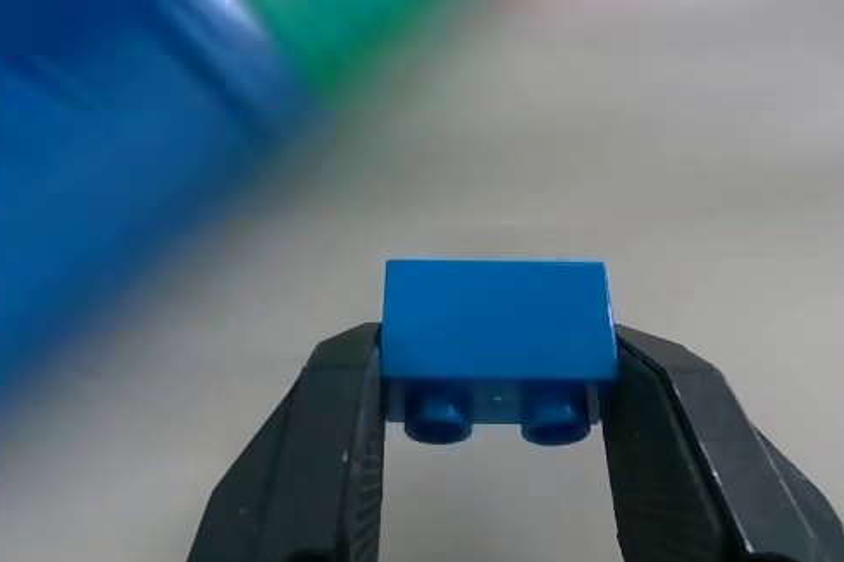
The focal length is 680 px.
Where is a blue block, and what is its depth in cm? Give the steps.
Pixel: (490, 342)
Endpoints: (499, 261), (499, 423)
Apparent size = 423 - 261 = 162 px
Physical size ≈ 2.3 cm
Distance = focal length * physical size / apparent size = 680 * 2.3 / 162 = 9.7 cm
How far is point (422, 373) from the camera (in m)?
0.089
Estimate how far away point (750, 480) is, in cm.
6.3
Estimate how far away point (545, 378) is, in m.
0.089
